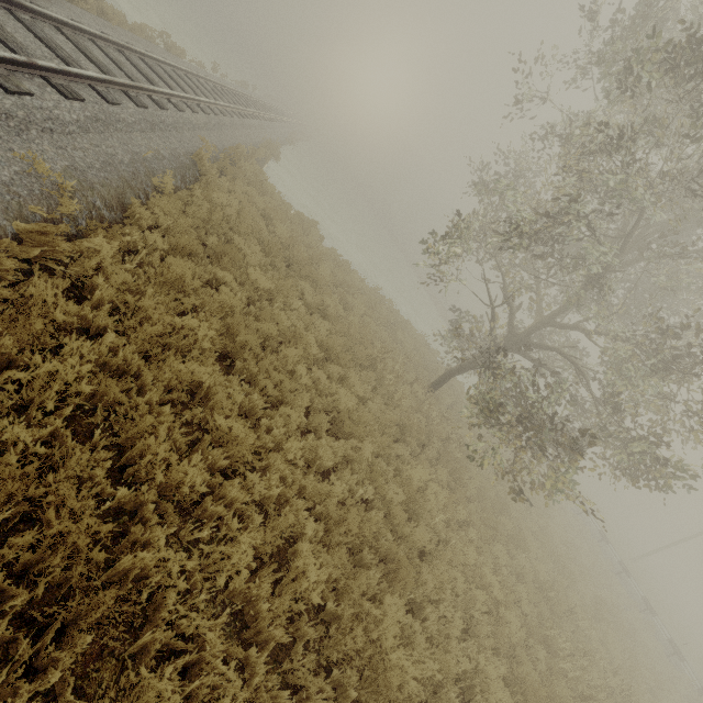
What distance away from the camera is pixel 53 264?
4418mm

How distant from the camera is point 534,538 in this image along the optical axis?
1300 centimetres

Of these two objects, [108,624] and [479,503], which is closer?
[108,624]

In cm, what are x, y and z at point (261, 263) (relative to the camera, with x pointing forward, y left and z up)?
(966, 246, 243)

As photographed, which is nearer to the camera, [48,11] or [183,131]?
[48,11]

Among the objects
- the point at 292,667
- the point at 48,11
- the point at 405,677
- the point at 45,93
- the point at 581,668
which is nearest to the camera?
the point at 292,667

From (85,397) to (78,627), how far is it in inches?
86.9

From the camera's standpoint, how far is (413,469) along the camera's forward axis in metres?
7.89

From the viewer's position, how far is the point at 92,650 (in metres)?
2.79

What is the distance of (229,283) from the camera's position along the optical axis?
303 inches

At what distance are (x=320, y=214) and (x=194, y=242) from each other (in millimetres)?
20091

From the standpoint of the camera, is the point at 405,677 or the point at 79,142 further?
the point at 79,142

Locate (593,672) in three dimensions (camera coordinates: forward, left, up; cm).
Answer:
(905, -624, -828)

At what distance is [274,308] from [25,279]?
472 cm

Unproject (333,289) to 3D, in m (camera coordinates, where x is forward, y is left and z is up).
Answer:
(13.83, 0.71, 2.44)

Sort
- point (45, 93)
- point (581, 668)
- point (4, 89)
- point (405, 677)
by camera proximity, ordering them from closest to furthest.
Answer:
1. point (405, 677)
2. point (4, 89)
3. point (45, 93)
4. point (581, 668)

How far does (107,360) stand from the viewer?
13.8 ft

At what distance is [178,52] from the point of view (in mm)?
17344

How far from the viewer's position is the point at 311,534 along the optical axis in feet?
16.3

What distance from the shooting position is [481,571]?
8188mm
